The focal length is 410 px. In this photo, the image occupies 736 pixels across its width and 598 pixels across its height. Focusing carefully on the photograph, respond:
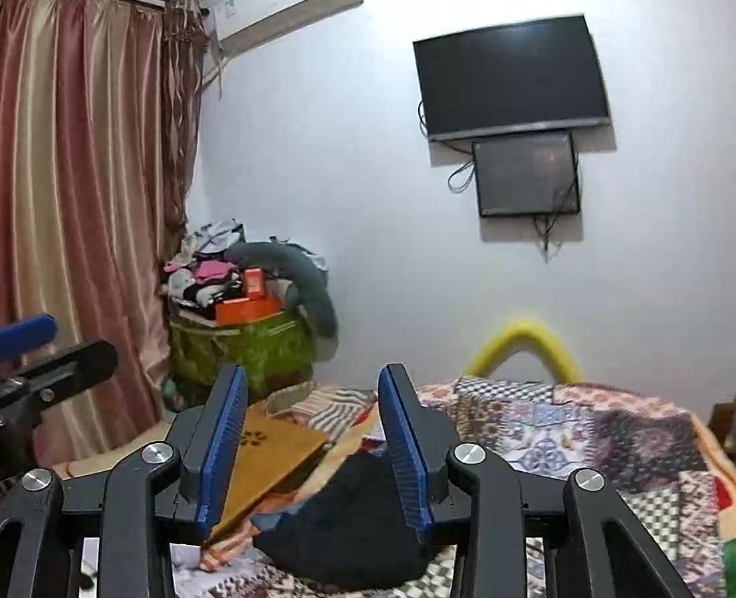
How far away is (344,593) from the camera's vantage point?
0.459 m

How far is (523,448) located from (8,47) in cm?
219.6

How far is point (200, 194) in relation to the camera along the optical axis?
6.871 ft

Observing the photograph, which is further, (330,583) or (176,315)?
(176,315)

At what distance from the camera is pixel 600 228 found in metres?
1.336

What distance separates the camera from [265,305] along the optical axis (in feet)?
5.544

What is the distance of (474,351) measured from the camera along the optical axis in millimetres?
1661

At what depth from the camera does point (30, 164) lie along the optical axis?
1140 mm

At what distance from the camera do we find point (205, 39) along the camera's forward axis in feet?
6.003

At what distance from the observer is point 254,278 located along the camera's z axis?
5.459ft

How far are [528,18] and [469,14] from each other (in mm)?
246

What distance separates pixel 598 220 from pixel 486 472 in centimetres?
153.6

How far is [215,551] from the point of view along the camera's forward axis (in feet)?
1.967

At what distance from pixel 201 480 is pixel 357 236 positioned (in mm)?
1736

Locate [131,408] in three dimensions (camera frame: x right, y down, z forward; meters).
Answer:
(-0.994, 0.490, 1.506)

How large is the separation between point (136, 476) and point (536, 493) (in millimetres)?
86

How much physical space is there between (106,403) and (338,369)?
3.555 feet

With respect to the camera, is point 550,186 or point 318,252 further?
point 318,252

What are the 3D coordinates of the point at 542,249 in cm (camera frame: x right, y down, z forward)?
(66.5, -17.7, 145.3)

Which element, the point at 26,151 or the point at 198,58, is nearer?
the point at 26,151

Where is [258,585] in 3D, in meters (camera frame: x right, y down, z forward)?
(-0.137, 0.413, 0.467)

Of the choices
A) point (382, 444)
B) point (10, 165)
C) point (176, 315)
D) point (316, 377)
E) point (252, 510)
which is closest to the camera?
point (252, 510)

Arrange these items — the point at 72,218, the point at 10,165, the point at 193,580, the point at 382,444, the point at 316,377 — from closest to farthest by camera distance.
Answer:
1. the point at 193,580
2. the point at 382,444
3. the point at 10,165
4. the point at 72,218
5. the point at 316,377
